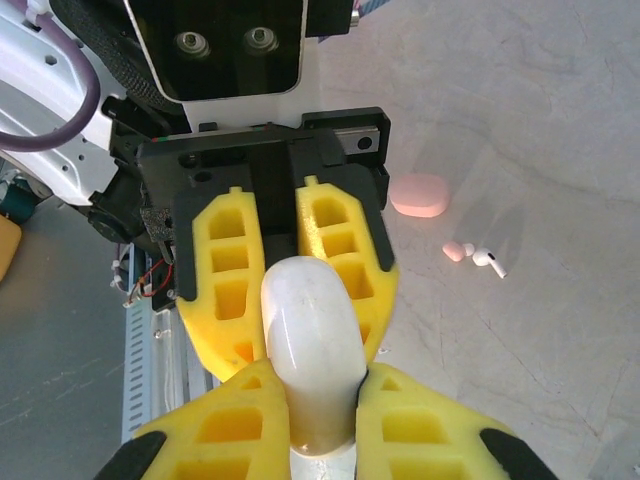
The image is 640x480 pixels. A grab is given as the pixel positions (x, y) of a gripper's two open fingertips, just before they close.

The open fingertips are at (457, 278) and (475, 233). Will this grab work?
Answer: Yes

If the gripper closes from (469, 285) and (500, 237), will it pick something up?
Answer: Yes

